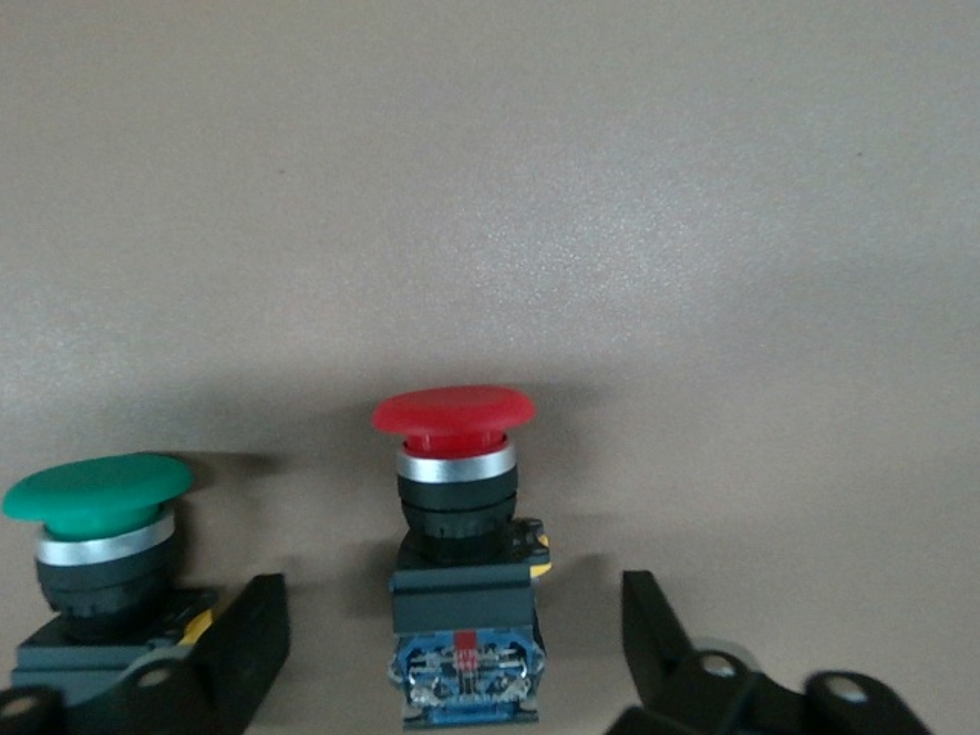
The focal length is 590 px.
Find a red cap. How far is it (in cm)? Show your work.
Location: (457, 421)
Endpoints: (372, 422), (522, 422)
Apparent size = 522 − 372 = 150 px
Physical size ≈ 3.6 cm
Distance = focal length × physical size ÷ apparent size = 590 × 3.6 ÷ 150 = 14.2 cm
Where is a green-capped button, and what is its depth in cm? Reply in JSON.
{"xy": [107, 496], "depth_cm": 13.7}
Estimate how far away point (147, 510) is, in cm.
14.4
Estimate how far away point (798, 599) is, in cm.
16.6
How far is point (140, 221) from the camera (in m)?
0.156
